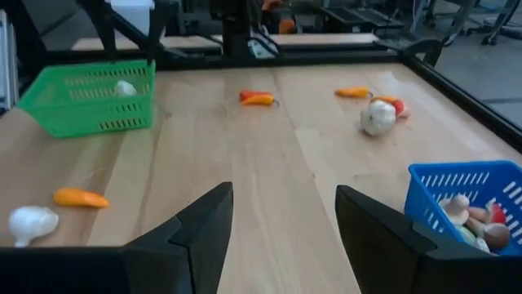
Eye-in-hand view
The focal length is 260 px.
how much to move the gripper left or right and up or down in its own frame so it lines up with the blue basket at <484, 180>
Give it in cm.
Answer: 21.6 to the right / 6.9 down
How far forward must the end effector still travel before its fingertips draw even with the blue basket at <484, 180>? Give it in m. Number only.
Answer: 0.144
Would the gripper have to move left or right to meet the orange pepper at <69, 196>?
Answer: left
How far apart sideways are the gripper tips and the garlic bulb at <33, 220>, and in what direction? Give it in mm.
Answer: 214 to the left
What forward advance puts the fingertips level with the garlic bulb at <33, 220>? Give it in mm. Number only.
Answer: 98
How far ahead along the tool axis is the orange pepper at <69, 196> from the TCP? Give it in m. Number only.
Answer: 0.136
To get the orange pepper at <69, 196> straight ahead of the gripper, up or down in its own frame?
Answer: down
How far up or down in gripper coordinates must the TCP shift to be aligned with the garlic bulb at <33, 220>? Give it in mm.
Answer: 85 down
